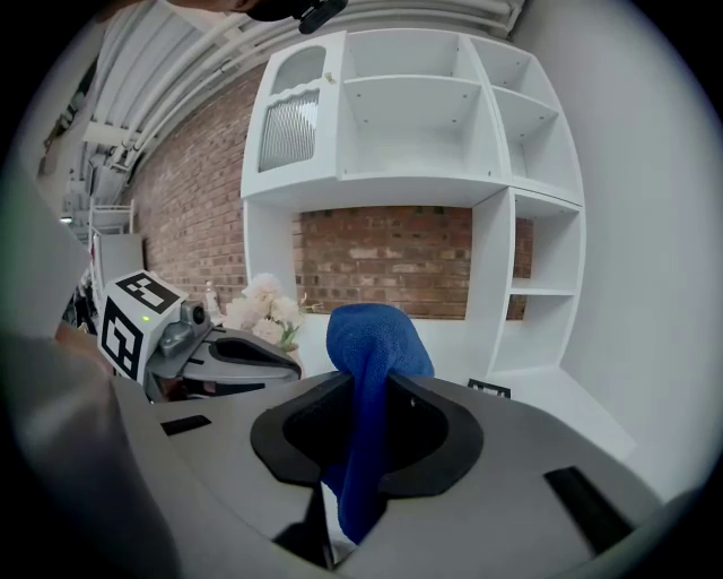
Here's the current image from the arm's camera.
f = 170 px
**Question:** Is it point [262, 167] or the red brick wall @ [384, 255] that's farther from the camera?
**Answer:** the red brick wall @ [384, 255]

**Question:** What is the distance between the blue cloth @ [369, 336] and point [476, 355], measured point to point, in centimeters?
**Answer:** 54.7 cm

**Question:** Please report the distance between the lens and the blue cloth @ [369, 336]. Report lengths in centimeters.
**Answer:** 10.7 cm

